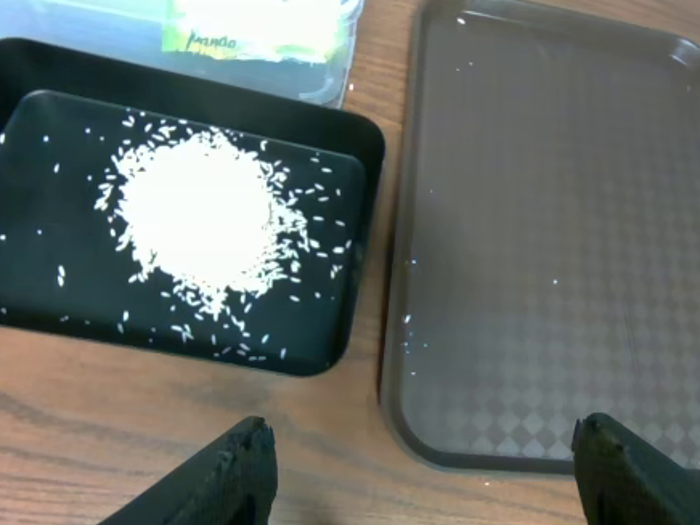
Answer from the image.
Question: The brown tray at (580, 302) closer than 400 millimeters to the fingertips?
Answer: Yes.

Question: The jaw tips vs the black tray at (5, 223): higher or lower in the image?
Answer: Lower.

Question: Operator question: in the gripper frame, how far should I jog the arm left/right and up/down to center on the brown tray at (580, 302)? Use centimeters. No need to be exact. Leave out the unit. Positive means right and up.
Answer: [12, -13]

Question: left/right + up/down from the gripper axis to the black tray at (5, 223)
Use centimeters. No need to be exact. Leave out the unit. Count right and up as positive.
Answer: [-27, -5]

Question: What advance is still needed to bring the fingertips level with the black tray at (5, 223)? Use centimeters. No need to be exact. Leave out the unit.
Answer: 24

